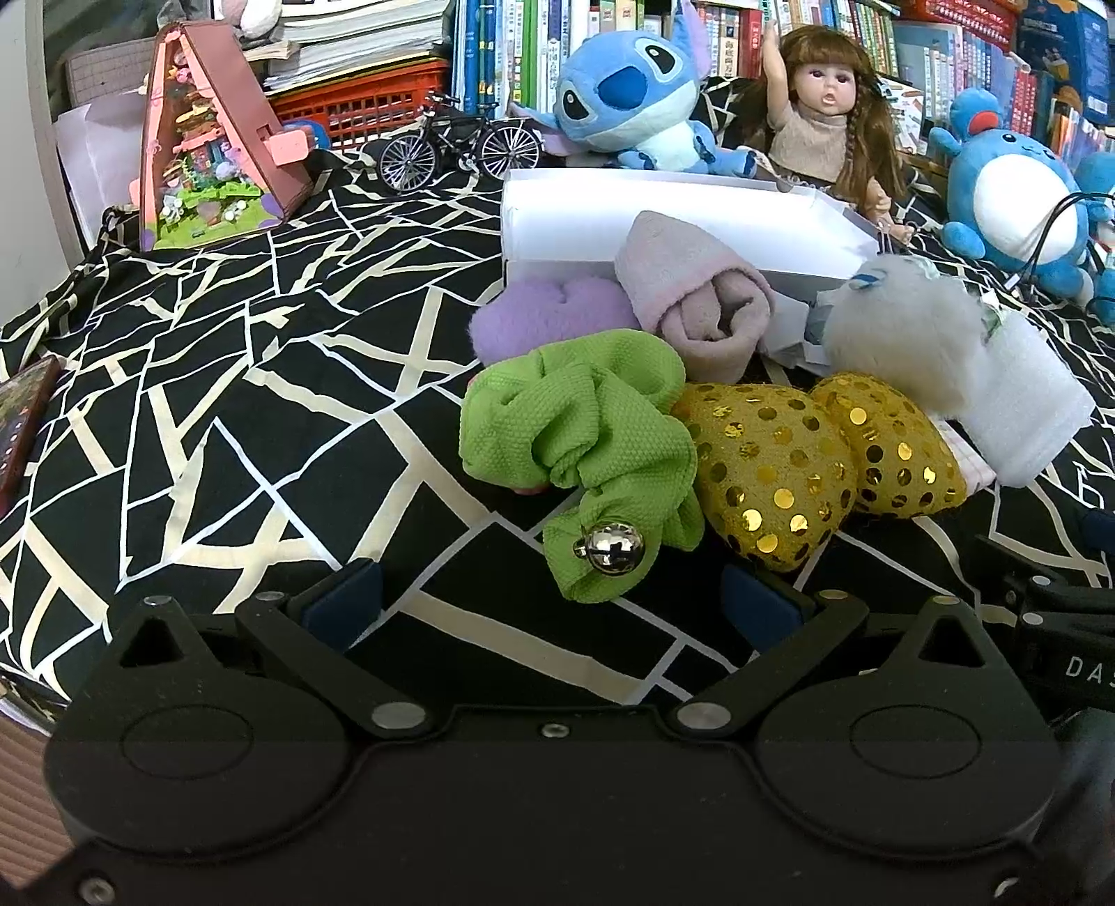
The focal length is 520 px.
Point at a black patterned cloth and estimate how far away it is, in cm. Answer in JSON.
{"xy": [244, 419], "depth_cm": 20.6}
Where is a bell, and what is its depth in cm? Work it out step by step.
Position in the image: (614, 548)
Edges: (590, 530), (637, 566)
Size in pixels = √((637 - 590)² + (566 - 530)²) = 59 px
True size ≈ 1.5 cm
Depth = focal length · true size / size in pixels = 520 · 1.5 / 59 = 13.2 cm
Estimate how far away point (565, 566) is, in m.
0.139
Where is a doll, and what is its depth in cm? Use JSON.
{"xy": [823, 105], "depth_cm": 40.0}
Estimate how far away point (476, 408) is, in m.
0.150
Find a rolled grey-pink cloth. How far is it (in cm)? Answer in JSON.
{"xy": [690, 293], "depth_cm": 18.7}
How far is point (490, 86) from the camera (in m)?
0.481
